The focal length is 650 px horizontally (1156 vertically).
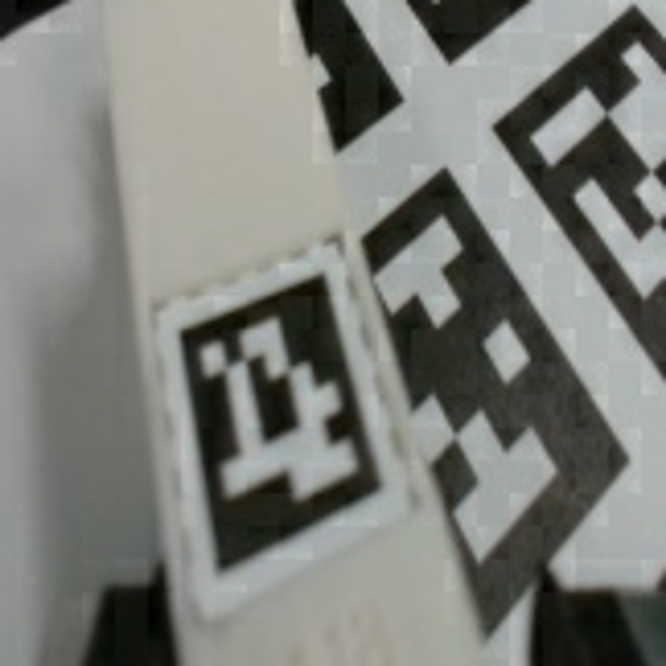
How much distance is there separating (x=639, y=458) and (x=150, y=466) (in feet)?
0.269

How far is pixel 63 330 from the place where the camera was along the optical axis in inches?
4.55

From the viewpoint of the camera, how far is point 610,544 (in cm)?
10.6

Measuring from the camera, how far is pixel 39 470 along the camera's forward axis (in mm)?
106

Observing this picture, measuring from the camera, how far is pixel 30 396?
11.0cm

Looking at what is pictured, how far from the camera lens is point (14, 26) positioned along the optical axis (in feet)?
0.474

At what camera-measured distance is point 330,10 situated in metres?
0.152

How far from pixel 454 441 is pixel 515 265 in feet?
0.091

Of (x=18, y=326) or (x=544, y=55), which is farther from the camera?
(x=544, y=55)

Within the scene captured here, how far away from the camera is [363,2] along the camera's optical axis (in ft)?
0.504

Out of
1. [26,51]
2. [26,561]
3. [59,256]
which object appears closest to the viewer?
[26,561]

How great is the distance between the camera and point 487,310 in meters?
0.121

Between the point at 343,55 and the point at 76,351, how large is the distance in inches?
2.69

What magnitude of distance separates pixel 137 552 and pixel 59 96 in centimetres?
6.6

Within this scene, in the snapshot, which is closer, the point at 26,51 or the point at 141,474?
the point at 141,474

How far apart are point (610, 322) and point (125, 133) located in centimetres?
8.8

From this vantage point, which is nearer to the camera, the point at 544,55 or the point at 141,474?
the point at 141,474

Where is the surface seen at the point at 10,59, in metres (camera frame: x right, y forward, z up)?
(-0.071, 0.141, 0.034)

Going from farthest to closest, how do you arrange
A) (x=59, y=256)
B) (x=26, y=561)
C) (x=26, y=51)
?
(x=26, y=51) > (x=59, y=256) > (x=26, y=561)

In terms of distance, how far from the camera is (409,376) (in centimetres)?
11.5

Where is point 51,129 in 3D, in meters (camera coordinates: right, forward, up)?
(-0.059, 0.133, 0.024)

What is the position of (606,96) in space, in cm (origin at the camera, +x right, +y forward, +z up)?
(6.1, 14.5, 3.0)

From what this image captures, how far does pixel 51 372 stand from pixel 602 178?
0.110 m
